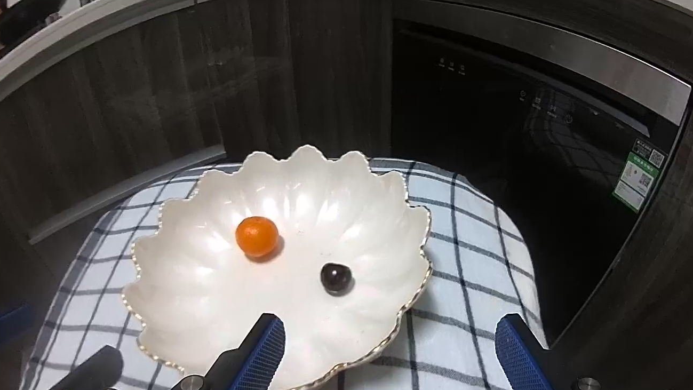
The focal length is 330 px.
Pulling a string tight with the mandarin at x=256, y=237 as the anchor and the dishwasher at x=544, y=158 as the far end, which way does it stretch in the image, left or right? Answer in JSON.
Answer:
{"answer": "right"}
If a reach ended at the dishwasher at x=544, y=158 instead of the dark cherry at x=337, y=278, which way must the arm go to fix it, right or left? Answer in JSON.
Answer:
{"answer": "left"}
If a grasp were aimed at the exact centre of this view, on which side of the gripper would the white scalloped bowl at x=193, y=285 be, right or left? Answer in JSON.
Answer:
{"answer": "left"}
